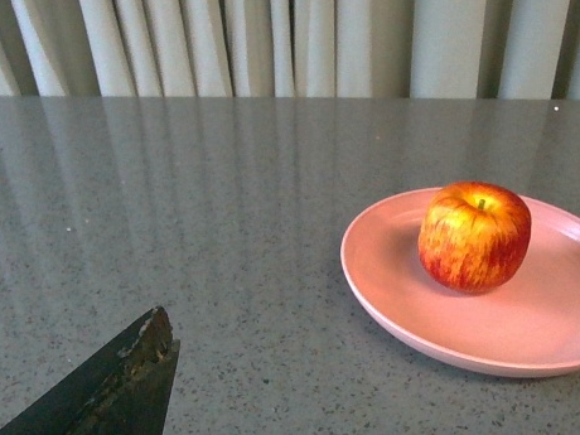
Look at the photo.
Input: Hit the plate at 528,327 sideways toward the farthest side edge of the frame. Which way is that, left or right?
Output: Left.
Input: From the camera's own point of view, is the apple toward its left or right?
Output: Right.
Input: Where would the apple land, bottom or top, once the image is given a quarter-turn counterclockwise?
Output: Top.
